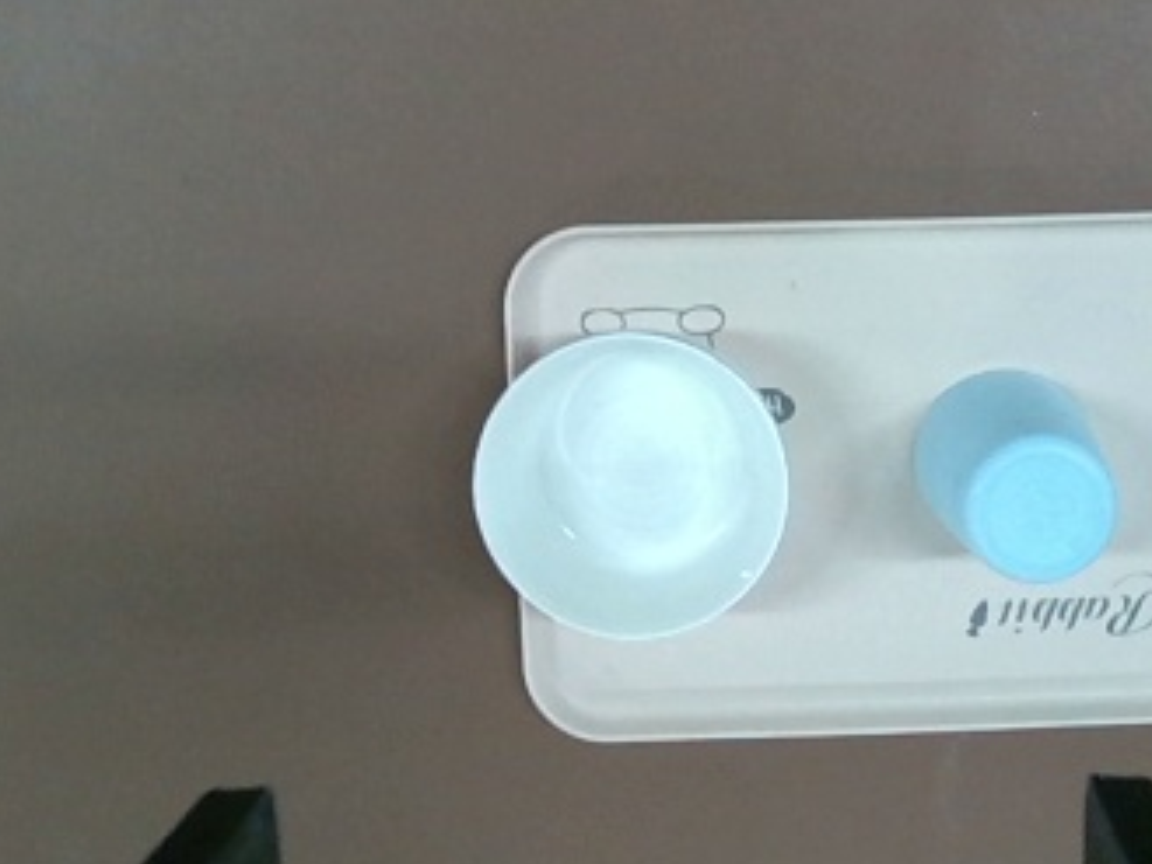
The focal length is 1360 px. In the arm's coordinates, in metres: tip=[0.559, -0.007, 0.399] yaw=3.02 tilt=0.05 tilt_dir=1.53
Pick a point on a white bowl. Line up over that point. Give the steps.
White bowl: at (628, 459)
Going straight down, the gripper lands at: (746, 308)
Gap right in the picture ~ -0.049 m
Gap up in the picture ~ -0.059 m
Picture right, in the arm's axes = (cos(yaw), sin(yaw)) = (cos(3.02), sin(3.02)) = (-0.993, 0.121)
Picture up, in the arm's axes = (-sin(yaw), cos(yaw)) = (-0.121, -0.993)
Move = gap right * picture right + gap up * picture up = -0.049 * (-0.993, 0.121) + (-0.059) * (-0.121, -0.993) = (0.056, 0.053) m
New position = tip + move = (0.559, -0.007) + (0.056, 0.053) = (0.615, 0.046) m
Distance to move = sqrt(0.056**2 + 0.053**2) = 0.077 m
Lined up to begin with (within 0.02 m)? 0.077 >= 0.02, so no
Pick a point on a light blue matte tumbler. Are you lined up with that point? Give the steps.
Light blue matte tumbler: at (1017, 484)
Going straight down, the gripper lands at: (746, 308)
Gap right in the picture ~ 0.098 m
Gap up in the picture ~ -0.054 m
Picture right, in the arm's axes = (cos(yaw), sin(yaw)) = (cos(3.02), sin(3.02)) = (-0.993, 0.121)
Picture up, in the arm's axes = (-sin(yaw), cos(yaw)) = (-0.121, -0.993)
Move = gap right * picture right + gap up * picture up = 0.098 * (-0.993, 0.121) + (-0.054) * (-0.121, -0.993) = (-0.091, 0.065) m
New position = tip + move = (0.559, -0.007) + (-0.091, 0.065) = (0.468, 0.058) m
Distance to move = sqrt((-0.091)**2 + 0.065**2) = 0.112 m
Lined up (within 0.02 m)? 0.112 >= 0.02, so no
